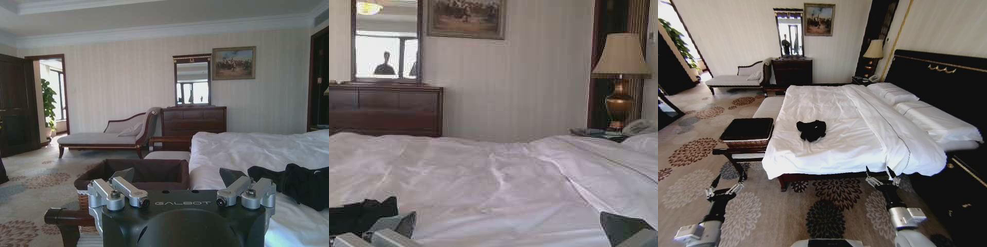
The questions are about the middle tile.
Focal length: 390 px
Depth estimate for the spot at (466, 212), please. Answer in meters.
Depth: 0.923 m.
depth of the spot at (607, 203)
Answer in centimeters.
94.9 cm or so.
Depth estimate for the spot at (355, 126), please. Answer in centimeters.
Roughly 331.9 cm.
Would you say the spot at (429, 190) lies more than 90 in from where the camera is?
No.
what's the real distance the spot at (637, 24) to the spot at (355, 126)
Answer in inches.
Around 95.4 in, point to point.
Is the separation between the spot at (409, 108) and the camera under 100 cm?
No.
